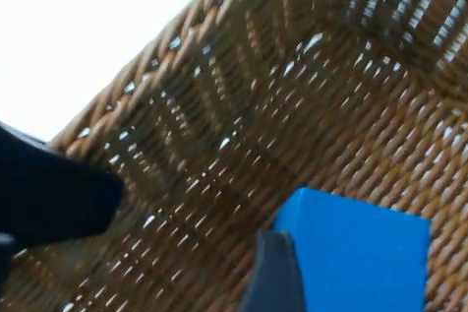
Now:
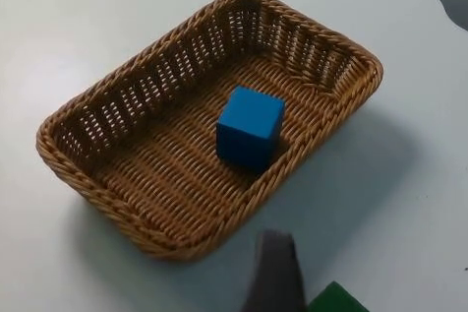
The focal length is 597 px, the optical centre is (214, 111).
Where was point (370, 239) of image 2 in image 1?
out of view
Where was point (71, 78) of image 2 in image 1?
out of view
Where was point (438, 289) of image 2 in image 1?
out of view
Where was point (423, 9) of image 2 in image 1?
out of view
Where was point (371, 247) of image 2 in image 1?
out of view
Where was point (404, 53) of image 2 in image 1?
out of view
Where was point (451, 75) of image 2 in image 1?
out of view
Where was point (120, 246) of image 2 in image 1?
out of view
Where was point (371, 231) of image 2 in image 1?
out of view
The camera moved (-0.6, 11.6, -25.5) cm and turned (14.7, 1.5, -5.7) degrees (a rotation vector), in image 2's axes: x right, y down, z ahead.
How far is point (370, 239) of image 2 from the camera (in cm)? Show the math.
Match in image 1: out of view, so can't triangulate
Depth ≈ 52.8 cm
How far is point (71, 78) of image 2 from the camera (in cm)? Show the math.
Match in image 1: out of view, so can't triangulate
Depth ≈ 66.0 cm
